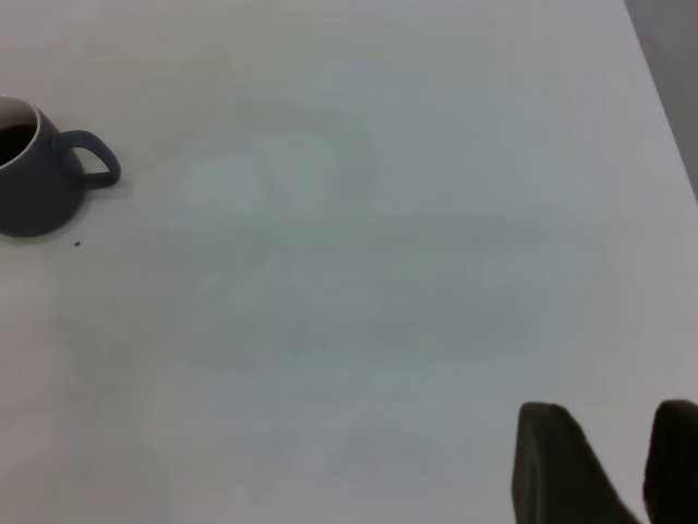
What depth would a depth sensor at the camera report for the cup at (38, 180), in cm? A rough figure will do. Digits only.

53

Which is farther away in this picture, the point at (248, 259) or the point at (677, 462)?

point at (248, 259)

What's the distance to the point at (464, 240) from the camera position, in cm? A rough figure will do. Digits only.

56

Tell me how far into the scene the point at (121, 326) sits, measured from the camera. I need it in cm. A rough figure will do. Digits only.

53

